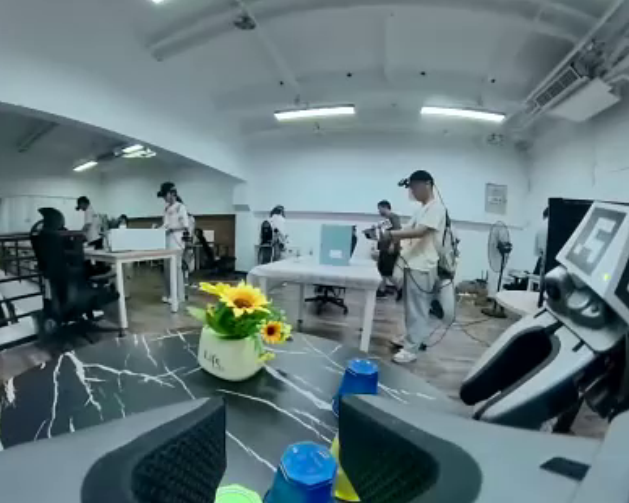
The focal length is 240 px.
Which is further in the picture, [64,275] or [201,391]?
[64,275]

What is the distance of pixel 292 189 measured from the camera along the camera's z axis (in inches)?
206.33

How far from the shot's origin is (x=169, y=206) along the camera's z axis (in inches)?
111.31

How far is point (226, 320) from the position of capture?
38.1cm

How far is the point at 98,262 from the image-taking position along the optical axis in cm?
218.4

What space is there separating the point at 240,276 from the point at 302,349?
4.82 metres

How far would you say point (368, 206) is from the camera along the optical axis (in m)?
4.99

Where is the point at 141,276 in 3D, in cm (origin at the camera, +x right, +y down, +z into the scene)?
(-360.6, 46.4, 435.3)

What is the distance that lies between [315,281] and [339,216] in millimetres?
3655

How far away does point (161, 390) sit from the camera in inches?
12.33

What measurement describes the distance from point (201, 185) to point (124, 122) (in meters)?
2.95

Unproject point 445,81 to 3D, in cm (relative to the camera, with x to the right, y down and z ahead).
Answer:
(214.7, -274.9, 343.8)

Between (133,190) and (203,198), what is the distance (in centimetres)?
193.8

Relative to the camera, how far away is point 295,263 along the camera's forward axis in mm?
1949

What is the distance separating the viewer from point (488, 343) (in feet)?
8.14

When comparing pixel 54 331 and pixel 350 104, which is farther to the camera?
pixel 350 104

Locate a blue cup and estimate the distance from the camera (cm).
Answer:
[302, 492], 13.7 cm
